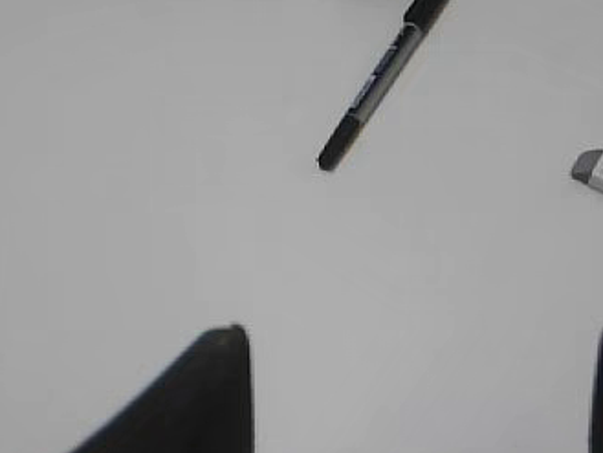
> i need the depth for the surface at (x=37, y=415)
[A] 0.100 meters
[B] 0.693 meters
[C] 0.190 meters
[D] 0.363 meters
D
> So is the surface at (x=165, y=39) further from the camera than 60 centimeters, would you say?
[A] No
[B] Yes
A
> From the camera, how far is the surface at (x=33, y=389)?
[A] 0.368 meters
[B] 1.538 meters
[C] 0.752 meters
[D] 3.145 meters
A
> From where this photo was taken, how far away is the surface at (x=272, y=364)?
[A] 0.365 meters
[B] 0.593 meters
A
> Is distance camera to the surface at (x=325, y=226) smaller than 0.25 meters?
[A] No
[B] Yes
A
